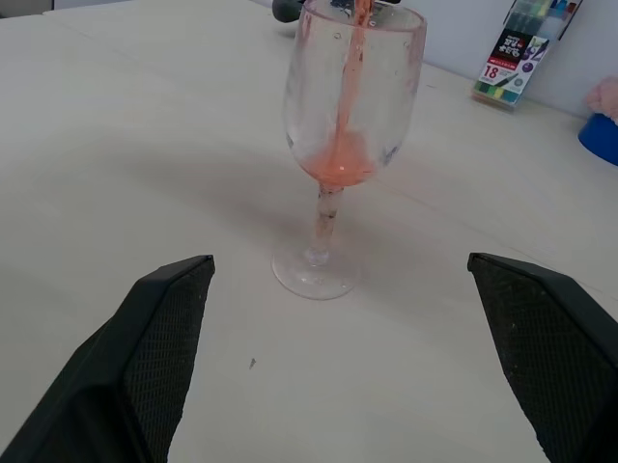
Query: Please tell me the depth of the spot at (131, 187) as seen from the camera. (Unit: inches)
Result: It's about 12.6 inches away.
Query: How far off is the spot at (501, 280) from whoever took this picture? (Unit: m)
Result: It's 0.088 meters away.
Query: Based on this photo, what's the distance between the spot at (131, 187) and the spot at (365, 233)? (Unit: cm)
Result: Around 20.0 centimeters.
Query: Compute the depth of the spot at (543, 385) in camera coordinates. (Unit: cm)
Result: Estimated at 7.2 centimeters.
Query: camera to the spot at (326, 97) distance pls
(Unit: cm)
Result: Roughly 17.7 centimeters.
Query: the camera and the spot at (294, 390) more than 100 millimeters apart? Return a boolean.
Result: True
